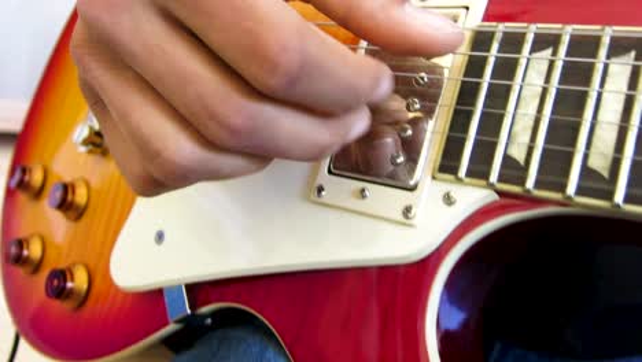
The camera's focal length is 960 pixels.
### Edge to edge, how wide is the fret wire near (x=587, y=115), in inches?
0.1

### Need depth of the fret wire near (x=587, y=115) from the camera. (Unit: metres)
0.305

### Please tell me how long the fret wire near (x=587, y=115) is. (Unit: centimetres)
5.5

